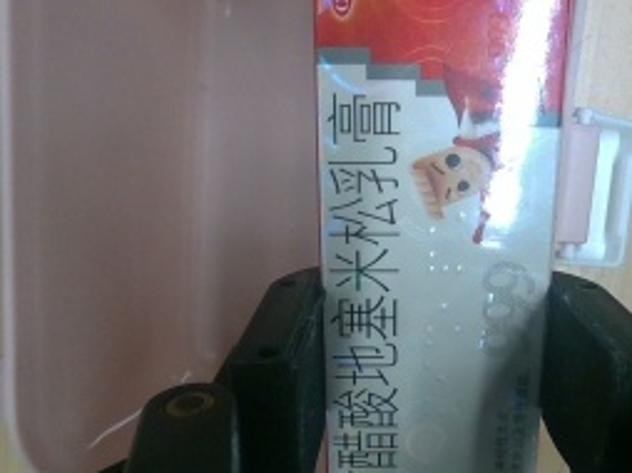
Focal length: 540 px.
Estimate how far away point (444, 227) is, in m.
0.09
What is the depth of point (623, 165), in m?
0.17
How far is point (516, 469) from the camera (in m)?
0.10
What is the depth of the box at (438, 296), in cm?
9.2
